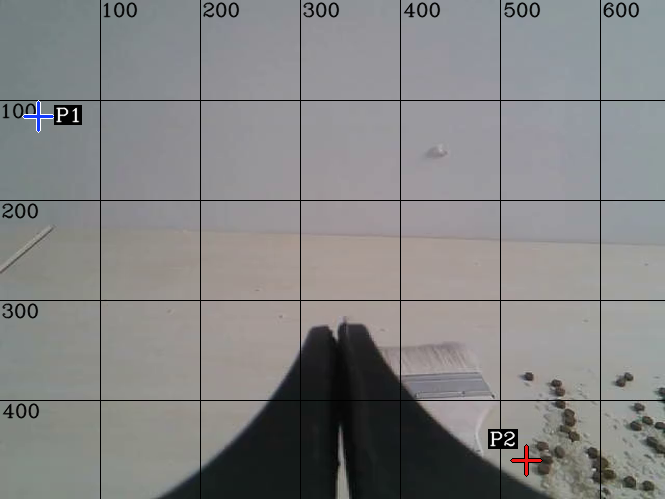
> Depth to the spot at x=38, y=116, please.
It's roughly 63.1 centimeters from the lens.
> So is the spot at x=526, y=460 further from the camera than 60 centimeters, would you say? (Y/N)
N
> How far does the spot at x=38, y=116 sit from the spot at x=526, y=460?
Around 63.6 centimeters.
